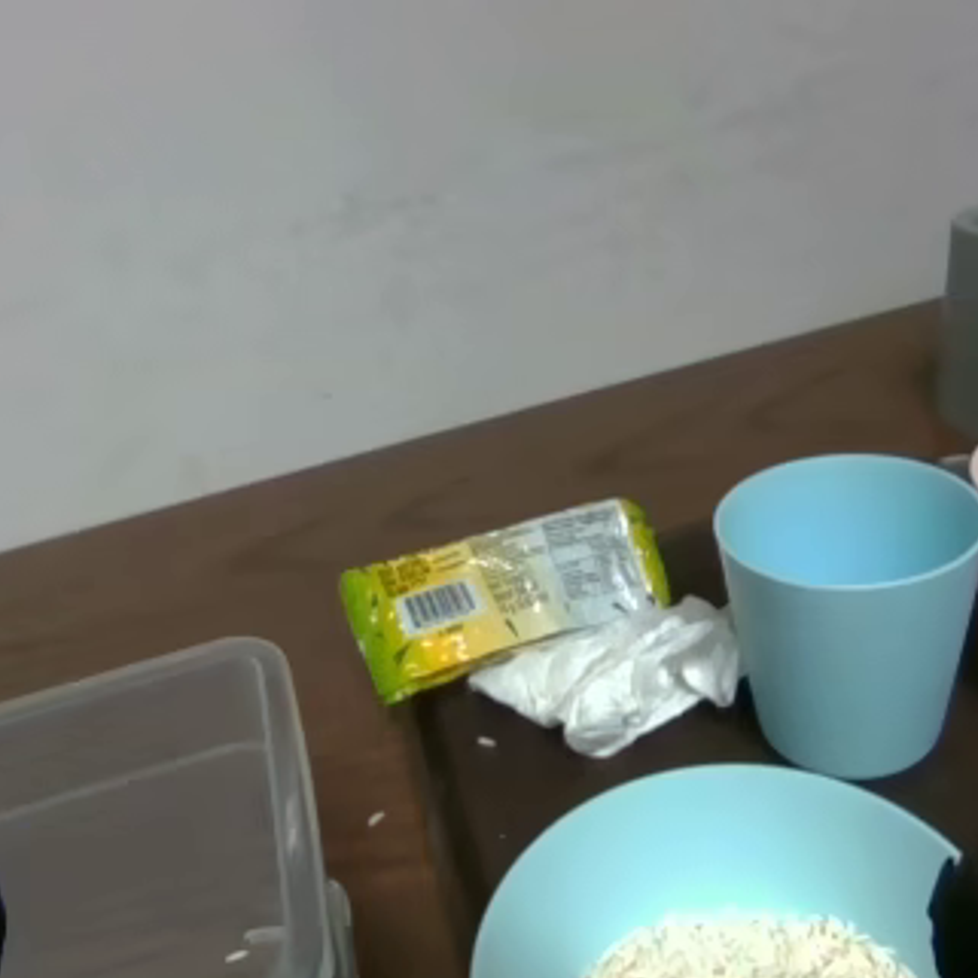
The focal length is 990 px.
What's the physical length of the green-yellow snack wrapper?
Answer: about 12.6 cm
